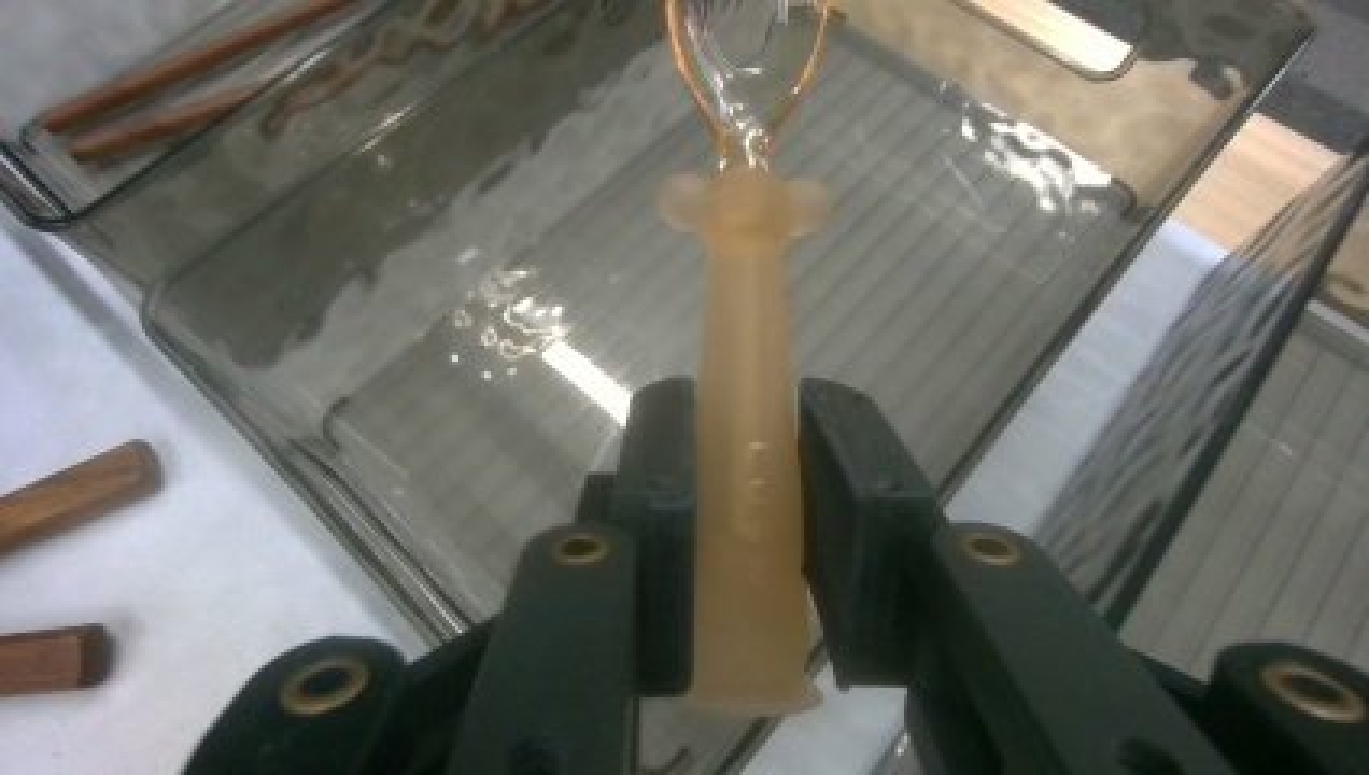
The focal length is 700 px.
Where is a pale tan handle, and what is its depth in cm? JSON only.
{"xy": [744, 208], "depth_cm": 9.0}
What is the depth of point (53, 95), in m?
0.263
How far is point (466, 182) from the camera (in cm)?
20.7
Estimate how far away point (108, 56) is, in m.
0.269
